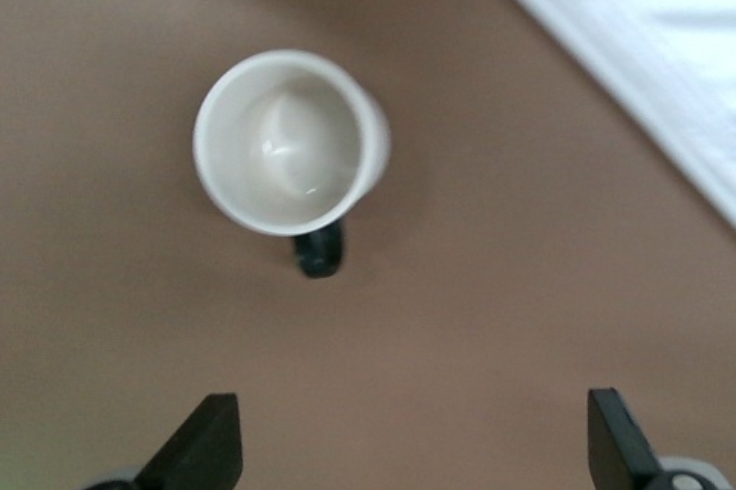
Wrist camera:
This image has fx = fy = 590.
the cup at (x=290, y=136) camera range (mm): 374
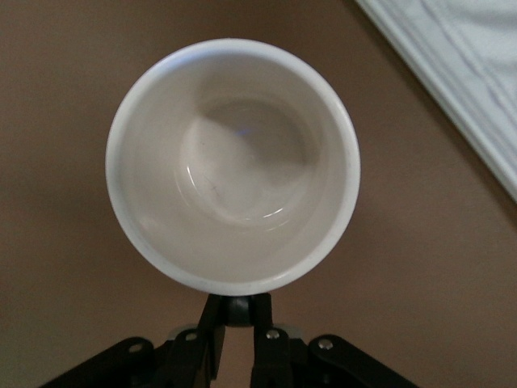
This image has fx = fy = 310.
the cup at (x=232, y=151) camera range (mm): 194
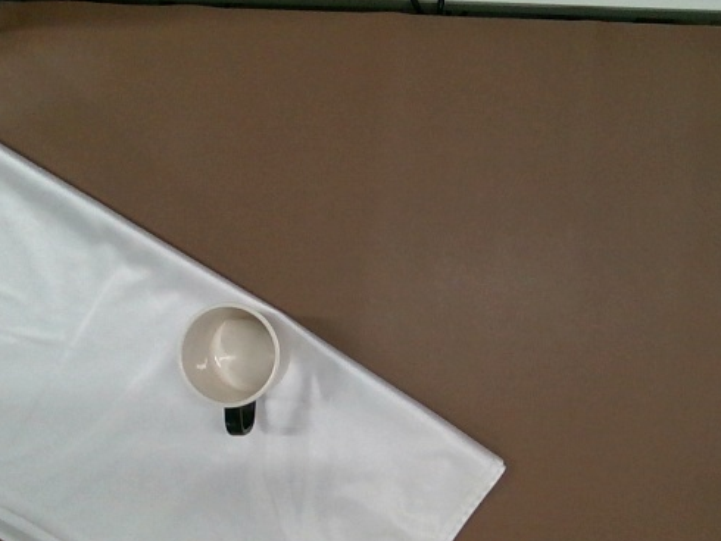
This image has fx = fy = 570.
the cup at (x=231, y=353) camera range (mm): 597
